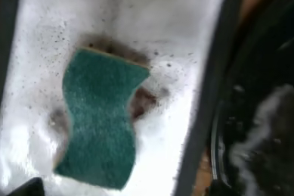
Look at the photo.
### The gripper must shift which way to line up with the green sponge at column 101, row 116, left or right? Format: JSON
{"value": "left"}

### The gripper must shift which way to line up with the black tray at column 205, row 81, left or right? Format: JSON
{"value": "right"}

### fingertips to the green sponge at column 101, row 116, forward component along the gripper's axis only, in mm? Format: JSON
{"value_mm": 116}

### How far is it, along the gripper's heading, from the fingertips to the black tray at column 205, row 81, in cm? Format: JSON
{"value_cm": 15.2}

